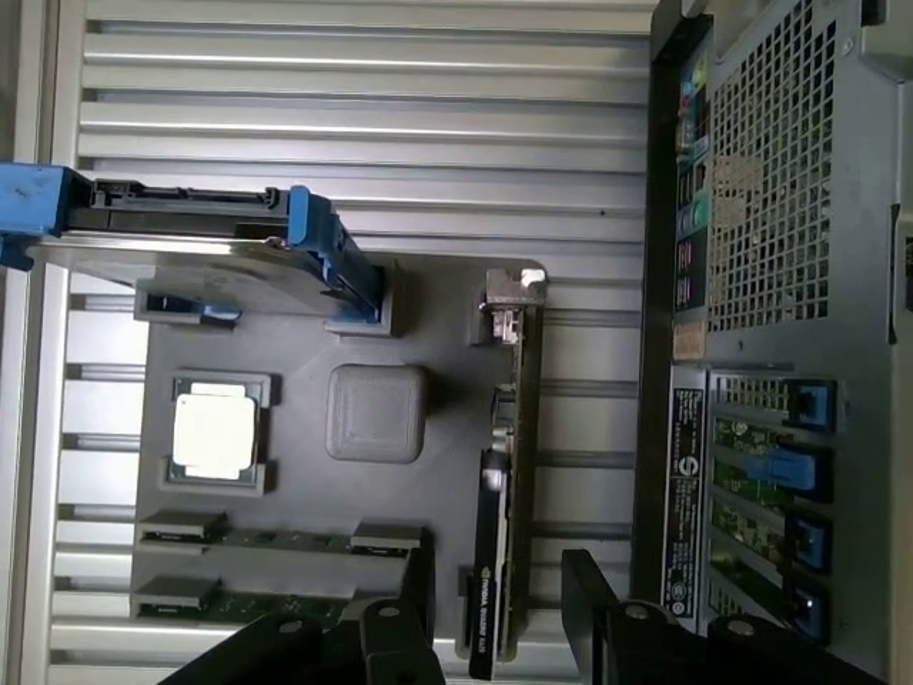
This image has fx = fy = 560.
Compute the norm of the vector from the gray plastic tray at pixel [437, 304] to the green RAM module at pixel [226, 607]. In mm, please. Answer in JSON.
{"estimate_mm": 195}
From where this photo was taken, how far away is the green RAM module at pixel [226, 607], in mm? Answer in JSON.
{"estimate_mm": 293}
